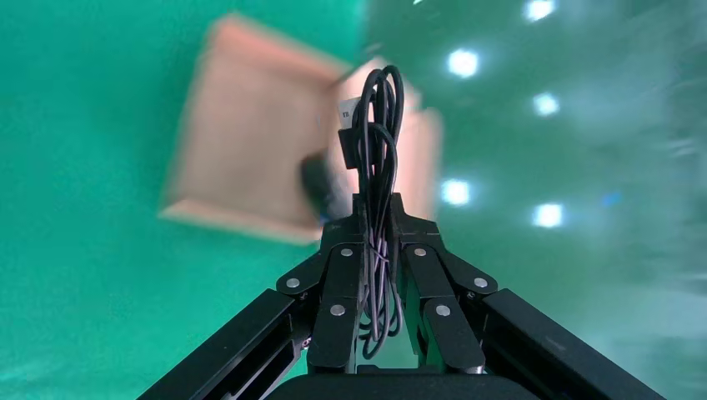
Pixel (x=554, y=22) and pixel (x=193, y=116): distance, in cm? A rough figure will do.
~85 centimeters
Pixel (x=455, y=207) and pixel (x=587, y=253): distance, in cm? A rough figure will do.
~41 centimeters
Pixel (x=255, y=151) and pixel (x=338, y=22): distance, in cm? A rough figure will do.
~24 centimeters
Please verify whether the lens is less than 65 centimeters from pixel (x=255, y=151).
Yes
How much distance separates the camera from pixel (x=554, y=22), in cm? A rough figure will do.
~85 centimeters
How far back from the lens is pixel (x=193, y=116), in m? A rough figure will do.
~0.41 meters
